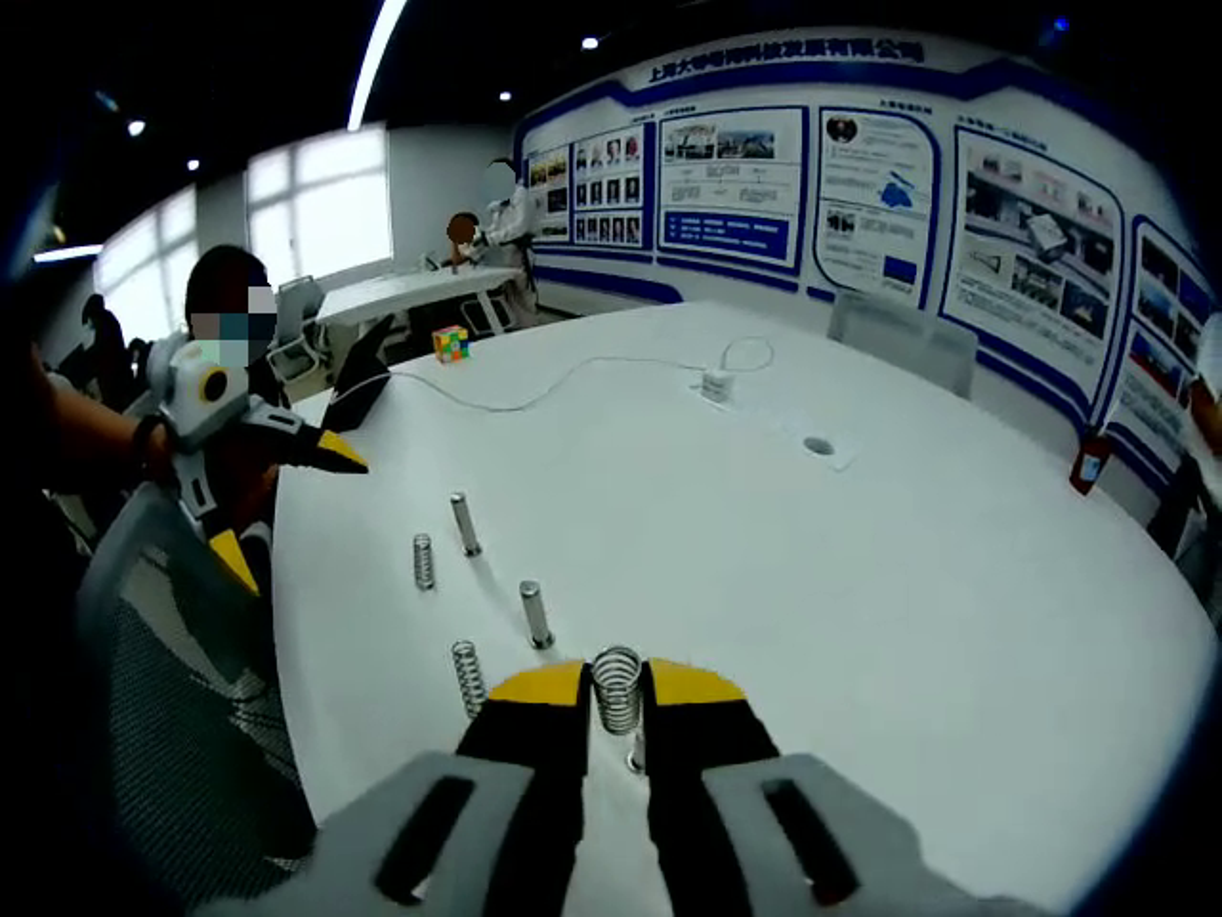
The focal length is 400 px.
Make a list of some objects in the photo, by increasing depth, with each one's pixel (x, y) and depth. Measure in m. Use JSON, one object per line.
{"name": "metal pin", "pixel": [529, 591], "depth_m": 0.213}
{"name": "metal pin", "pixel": [470, 543], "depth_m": 0.304}
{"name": "white power adapter", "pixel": [716, 384], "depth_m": 0.533}
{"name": "colorful puzzle cube", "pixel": [449, 342], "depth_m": 0.688}
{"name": "grey mesh chair", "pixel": [942, 352], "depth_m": 0.741}
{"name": "white desk", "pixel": [375, 298], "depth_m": 1.675}
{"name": "grey mesh chair", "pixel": [298, 348], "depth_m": 1.837}

